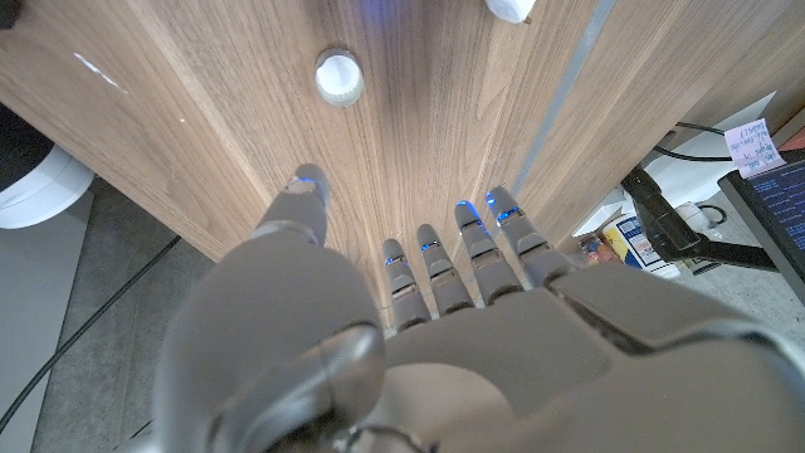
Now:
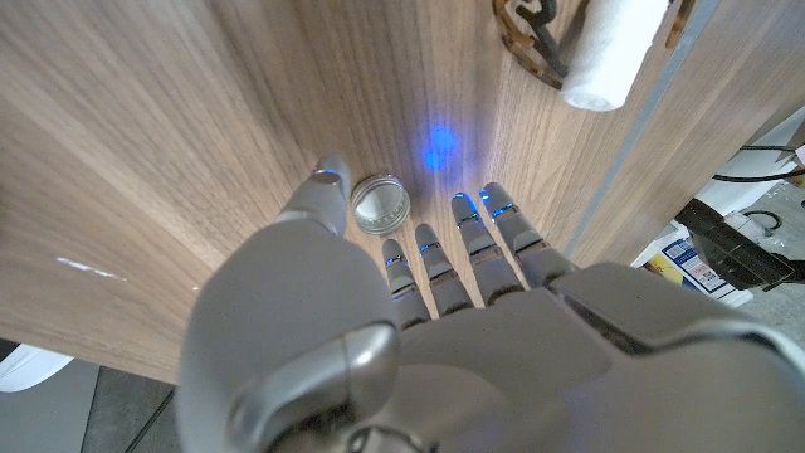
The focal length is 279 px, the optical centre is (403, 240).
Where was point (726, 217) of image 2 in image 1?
[681, 203]
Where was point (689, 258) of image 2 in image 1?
[637, 234]
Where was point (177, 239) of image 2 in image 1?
[170, 64]
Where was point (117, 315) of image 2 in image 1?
[117, 127]
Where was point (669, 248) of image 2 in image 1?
[623, 223]
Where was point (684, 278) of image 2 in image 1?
[629, 251]
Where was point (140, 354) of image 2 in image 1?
[133, 176]
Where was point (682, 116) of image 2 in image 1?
[616, 67]
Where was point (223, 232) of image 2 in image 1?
[207, 69]
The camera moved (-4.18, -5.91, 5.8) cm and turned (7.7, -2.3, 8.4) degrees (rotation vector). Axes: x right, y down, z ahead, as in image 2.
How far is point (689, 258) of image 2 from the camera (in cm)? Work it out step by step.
Same point in image 1: (637, 234)
Lens distortion: small
Corrected for the turn = (637, 234) rotated by (-7.7, 2.3, -8.4) degrees = (655, 236)
Disparity in x = 655 − 689 = -34 px
Pixels from centre = 655 − 403 = 252 px
Depth = (focal length × move right − pixels from centre × move ahead) / disparity = (279 × (-4.18) − 252 × 5.8) / (-34) = (-1166.22 − 1461.6) / (-34) = -2627.82 / (-34) = 77.3 cm
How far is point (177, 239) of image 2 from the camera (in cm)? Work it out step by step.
Same point in image 1: (170, 64)
Lens distortion: small, but non-square pixels can throw off triangulation
Estimated depth ≈ 15.0 cm
